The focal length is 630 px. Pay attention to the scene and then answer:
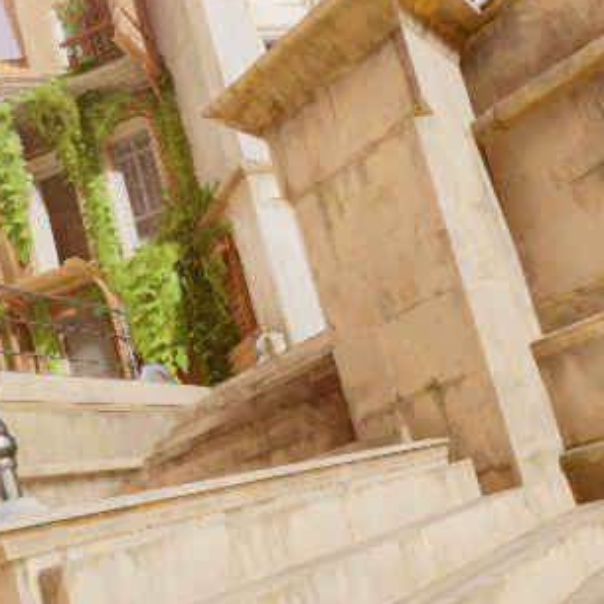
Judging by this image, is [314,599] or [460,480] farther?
[460,480]

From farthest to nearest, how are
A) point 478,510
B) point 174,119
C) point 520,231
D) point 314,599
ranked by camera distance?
point 174,119
point 520,231
point 478,510
point 314,599

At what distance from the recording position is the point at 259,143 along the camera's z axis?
13.7m

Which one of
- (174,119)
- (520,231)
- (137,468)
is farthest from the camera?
(174,119)

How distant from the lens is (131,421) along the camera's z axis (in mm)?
7534

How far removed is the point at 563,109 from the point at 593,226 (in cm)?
71

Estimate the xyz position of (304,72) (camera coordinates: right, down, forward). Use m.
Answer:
(0.07, -1.35, 4.20)

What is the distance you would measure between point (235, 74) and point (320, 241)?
10.9 metres

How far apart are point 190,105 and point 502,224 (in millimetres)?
13049

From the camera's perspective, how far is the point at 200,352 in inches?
580

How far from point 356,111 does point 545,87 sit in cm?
110

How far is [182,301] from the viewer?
15304mm

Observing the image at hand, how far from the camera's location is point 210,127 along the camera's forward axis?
49.5 ft

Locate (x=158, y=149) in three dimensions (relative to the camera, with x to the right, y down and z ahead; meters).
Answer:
(-3.17, -3.43, 16.69)

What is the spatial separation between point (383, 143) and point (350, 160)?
0.84 feet

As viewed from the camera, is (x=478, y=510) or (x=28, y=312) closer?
(x=478, y=510)

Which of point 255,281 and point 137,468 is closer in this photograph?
point 137,468

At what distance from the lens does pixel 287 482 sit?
2482 mm

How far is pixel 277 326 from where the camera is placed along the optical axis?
12.5 m

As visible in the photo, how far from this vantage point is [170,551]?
1.90 metres

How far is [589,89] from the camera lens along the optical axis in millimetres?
3645

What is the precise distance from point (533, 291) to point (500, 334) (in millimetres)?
641

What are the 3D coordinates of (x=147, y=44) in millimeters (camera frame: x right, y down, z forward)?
(-3298, -5666, 16632)
